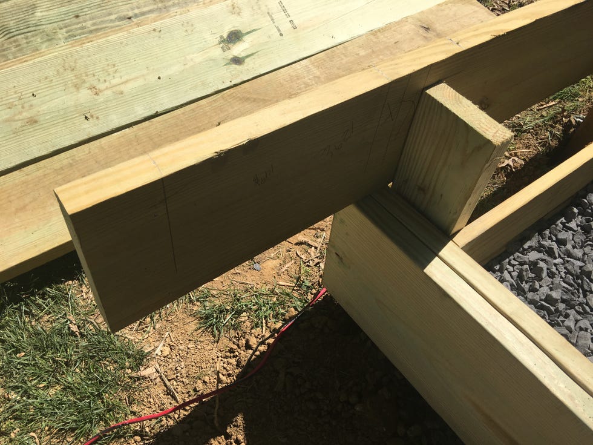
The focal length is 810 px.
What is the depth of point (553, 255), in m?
1.336
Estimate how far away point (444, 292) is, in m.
1.082
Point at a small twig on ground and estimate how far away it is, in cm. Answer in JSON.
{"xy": [216, 402], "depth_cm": 140.2}
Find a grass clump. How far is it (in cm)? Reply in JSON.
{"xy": [242, 308], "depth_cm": 151.0}
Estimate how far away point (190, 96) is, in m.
1.047
